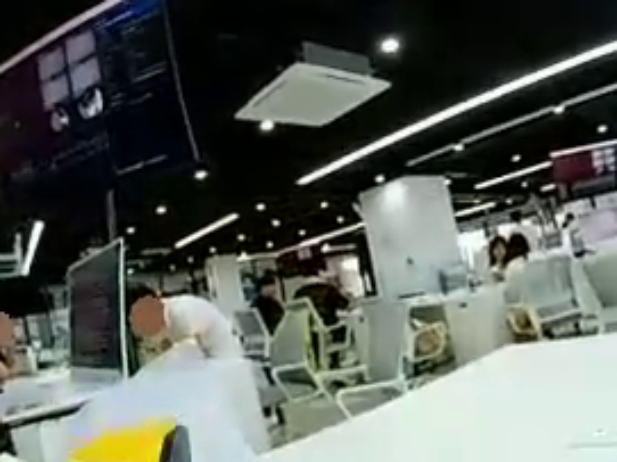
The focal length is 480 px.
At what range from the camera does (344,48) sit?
3646 mm

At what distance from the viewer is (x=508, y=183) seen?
5073 millimetres

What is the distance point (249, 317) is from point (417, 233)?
2101 mm

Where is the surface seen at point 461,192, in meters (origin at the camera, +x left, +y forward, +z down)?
(-1.782, 5.416, -0.458)

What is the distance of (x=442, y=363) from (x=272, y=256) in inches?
100.06

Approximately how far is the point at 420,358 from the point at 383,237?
1.910 meters

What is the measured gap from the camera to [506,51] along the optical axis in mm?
3796

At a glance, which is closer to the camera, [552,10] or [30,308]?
[552,10]

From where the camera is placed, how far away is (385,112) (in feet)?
15.832

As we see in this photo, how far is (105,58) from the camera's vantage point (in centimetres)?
82.6

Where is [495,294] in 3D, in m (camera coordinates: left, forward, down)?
(-1.510, 3.684, 0.535)

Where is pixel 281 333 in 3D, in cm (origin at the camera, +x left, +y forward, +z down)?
(21.1, 336.6, 72.1)

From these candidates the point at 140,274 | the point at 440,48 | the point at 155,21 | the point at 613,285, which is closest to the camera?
the point at 155,21

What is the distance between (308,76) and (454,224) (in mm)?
2711

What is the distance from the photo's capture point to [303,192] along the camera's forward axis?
5627 mm

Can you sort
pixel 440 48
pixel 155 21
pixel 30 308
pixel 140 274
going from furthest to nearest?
pixel 140 274
pixel 30 308
pixel 440 48
pixel 155 21

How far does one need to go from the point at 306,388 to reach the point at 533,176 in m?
3.563

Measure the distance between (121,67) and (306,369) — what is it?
2.307m

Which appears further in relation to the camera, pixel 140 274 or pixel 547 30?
pixel 140 274

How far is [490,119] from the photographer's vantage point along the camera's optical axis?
4.997m

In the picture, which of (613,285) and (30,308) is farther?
(30,308)

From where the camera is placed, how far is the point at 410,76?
415.1cm

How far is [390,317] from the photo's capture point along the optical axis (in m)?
2.306
